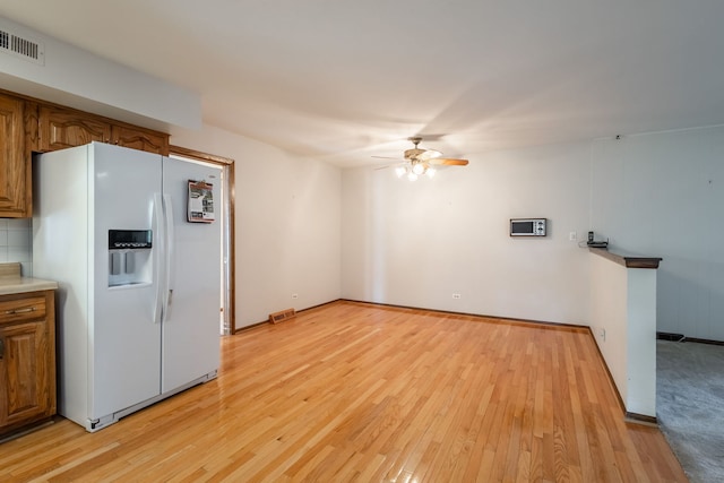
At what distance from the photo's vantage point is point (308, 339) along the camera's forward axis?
4180mm

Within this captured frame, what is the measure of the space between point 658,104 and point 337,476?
4.43 metres

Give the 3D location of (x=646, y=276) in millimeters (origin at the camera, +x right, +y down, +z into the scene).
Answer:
(2026, 250, 2377)

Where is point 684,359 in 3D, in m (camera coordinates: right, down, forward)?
(3.47, 1.26, 3.59)

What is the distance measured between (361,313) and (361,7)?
4453 millimetres

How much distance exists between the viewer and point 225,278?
4.43 meters

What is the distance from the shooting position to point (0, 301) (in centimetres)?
207

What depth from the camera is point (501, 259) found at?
5.16m

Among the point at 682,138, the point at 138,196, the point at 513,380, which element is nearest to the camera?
the point at 138,196

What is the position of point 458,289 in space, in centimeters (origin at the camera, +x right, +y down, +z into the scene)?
(159, 78, 550)

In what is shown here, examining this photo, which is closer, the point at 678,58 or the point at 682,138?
the point at 678,58

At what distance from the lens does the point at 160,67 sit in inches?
105

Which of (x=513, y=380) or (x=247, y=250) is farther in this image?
(x=247, y=250)

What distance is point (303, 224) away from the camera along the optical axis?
5680 mm

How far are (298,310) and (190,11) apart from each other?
4.40 m

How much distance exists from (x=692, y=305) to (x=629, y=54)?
11.7 ft

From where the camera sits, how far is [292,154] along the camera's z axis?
5367 millimetres

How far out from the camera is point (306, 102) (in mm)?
3340

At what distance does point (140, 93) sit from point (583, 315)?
5.75 meters

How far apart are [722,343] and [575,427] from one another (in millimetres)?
3418

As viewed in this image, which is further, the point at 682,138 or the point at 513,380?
the point at 682,138

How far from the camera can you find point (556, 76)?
277 centimetres

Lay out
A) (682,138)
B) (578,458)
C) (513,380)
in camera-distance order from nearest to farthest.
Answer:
(578,458), (513,380), (682,138)
